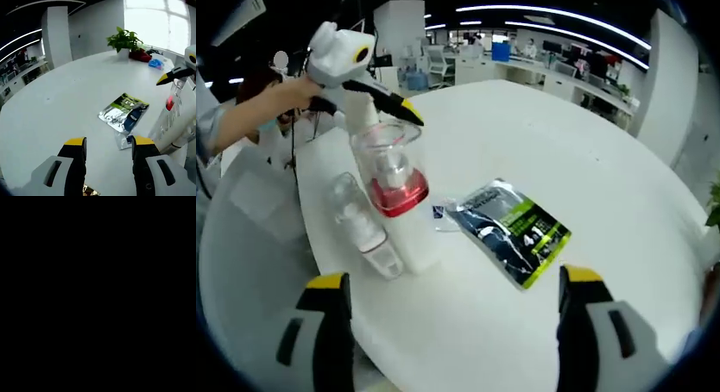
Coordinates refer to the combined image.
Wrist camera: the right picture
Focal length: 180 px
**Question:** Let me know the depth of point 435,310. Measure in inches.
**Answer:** 6.6

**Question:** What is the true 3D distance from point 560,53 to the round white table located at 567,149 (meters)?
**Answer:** 4.535

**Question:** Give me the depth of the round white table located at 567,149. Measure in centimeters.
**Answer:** 39.1

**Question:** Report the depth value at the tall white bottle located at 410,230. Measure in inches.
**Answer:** 5.0

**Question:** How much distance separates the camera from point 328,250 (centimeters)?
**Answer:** 20.6

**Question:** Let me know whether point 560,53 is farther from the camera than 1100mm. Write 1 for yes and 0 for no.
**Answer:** 1

